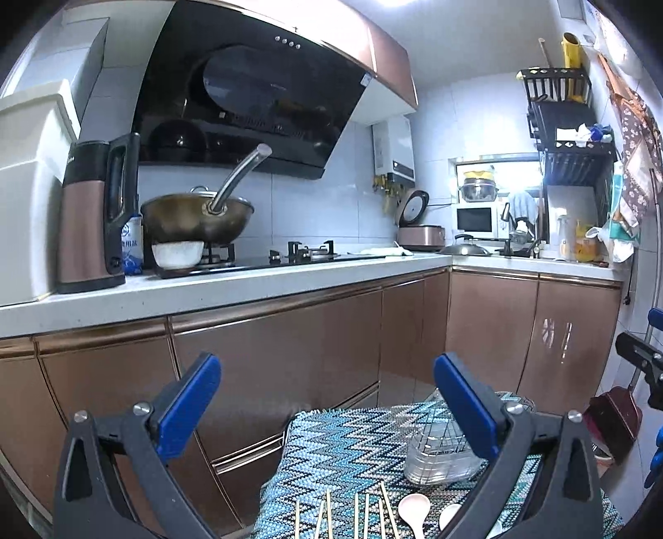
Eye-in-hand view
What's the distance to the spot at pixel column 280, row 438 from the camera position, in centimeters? 51.1 centimeters
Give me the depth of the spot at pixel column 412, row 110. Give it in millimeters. 1182 millimeters
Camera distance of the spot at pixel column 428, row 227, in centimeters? 148.9 centimeters
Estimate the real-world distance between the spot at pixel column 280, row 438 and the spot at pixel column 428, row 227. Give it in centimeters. 141.4 centimeters
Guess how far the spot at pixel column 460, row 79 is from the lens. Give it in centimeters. 129.7 centimeters
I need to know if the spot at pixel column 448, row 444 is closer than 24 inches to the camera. yep
